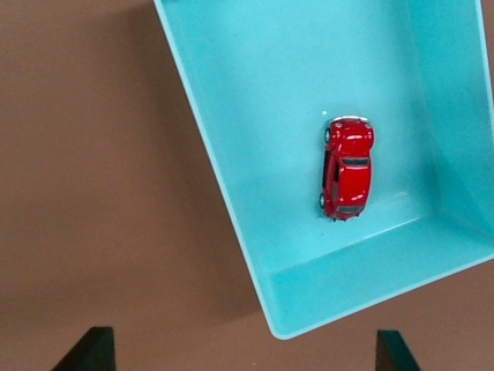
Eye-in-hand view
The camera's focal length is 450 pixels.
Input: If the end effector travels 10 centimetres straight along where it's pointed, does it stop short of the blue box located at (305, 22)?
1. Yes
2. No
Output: 1
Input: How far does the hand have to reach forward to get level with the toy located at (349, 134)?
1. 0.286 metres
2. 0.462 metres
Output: 1
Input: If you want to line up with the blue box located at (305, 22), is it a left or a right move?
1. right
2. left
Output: 1
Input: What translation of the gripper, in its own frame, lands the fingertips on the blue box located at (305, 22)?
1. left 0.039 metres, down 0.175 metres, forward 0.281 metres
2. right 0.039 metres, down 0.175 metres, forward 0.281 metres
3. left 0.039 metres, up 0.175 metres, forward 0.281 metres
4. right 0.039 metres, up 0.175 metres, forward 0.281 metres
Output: 4
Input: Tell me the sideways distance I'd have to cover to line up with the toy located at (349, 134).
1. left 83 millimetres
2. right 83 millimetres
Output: 2
